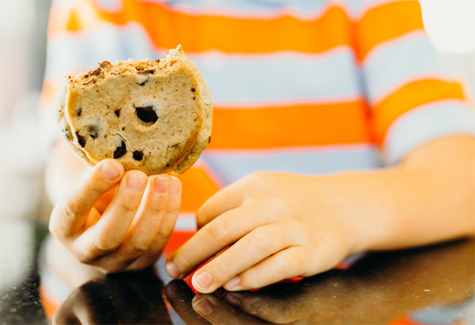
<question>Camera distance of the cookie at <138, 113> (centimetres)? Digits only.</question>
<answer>30.1</answer>
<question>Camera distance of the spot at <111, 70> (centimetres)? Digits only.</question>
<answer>29.4</answer>
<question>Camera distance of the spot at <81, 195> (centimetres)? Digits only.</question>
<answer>30.4</answer>
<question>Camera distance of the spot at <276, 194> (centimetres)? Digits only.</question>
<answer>35.3</answer>
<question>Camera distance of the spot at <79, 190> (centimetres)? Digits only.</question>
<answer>30.2</answer>
